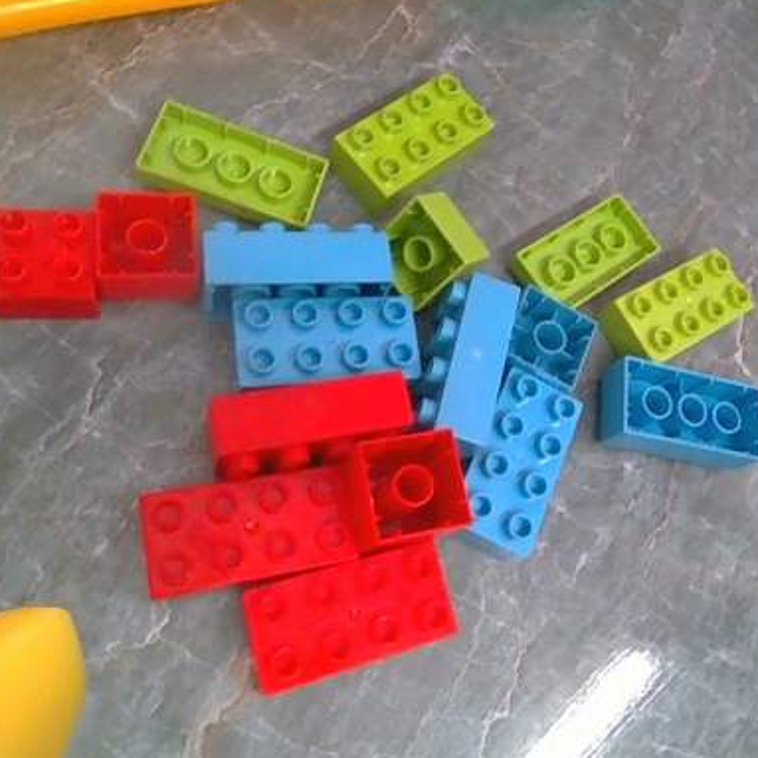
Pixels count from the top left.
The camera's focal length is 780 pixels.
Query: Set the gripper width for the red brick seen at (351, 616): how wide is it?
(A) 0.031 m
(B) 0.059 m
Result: (A)
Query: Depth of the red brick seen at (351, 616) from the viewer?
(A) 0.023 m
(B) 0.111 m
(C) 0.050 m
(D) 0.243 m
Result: (D)
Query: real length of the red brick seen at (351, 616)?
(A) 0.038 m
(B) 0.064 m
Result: (B)
